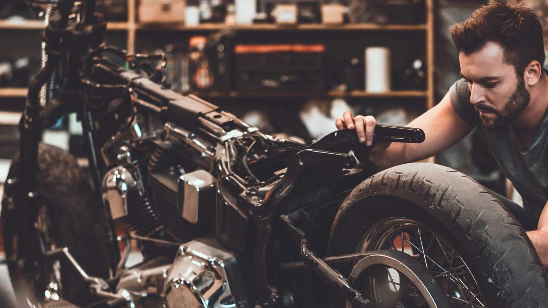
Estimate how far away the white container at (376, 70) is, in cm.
505.9
